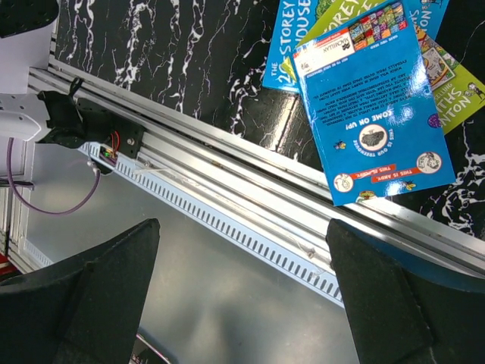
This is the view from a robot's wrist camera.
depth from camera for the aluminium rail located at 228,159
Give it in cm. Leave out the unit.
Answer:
49.9
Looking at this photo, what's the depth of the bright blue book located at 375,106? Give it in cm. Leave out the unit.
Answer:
32.2
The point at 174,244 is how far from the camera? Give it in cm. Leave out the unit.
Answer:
57.4
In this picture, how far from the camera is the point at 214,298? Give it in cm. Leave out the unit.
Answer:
54.6
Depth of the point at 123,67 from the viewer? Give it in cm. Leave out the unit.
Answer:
58.0
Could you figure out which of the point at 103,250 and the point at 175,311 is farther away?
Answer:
point at 175,311
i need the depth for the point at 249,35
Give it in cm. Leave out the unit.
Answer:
45.0
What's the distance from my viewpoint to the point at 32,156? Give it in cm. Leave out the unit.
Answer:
76.9
